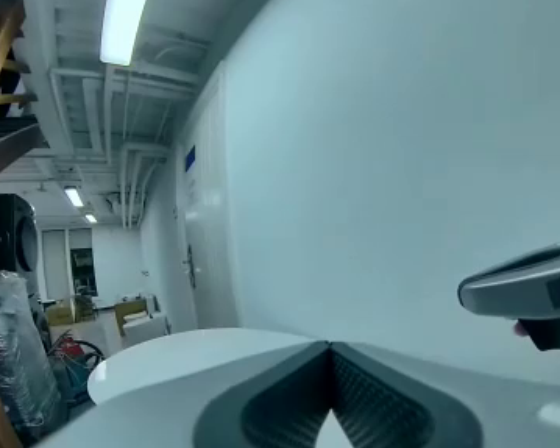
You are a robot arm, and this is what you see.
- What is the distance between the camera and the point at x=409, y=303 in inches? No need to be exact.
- 17 inches
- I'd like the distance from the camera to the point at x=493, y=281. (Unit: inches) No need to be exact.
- 5 inches
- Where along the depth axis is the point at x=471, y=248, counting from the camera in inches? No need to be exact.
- 13 inches
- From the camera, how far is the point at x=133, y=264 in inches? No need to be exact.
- 152 inches
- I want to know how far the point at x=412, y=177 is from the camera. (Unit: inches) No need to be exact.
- 17 inches
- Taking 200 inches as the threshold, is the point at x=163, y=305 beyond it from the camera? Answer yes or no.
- no
